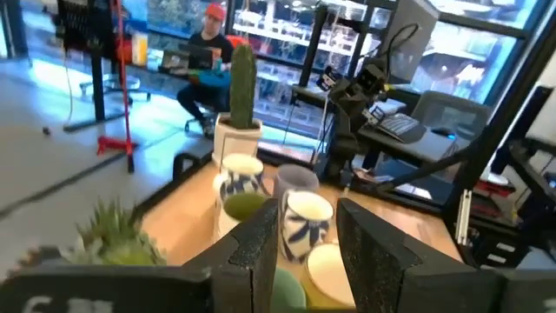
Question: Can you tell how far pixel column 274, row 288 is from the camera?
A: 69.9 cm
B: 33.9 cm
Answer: B: 33.9 cm

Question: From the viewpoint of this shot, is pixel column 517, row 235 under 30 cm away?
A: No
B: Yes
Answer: A: No

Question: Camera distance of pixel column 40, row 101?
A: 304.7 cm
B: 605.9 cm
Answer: A: 304.7 cm

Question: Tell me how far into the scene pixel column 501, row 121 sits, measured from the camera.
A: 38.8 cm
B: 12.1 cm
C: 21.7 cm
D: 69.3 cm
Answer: D: 69.3 cm

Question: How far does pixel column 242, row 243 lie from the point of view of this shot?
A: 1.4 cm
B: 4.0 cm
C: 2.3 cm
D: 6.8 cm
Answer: D: 6.8 cm

